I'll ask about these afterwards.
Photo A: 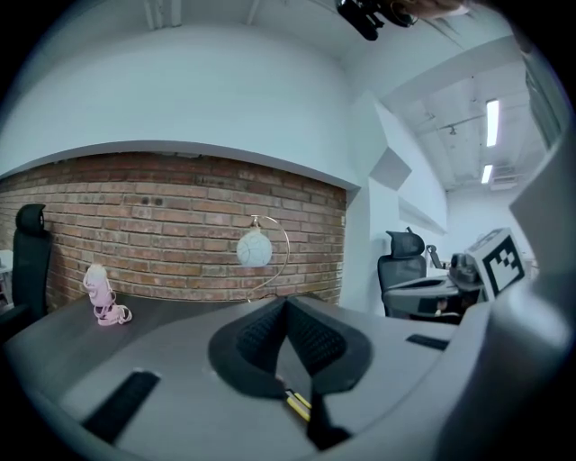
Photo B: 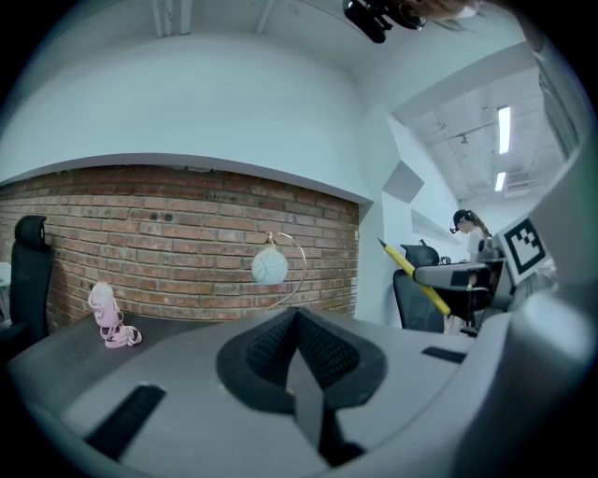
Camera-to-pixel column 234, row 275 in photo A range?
59.4cm.

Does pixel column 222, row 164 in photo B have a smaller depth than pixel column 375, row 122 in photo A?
Yes.

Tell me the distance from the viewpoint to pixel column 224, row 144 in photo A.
45.2cm.

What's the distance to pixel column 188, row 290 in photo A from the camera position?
50.2cm.

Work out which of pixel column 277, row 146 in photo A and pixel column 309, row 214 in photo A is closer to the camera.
Pixel column 277, row 146 in photo A.

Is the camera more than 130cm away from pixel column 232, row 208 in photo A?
No.

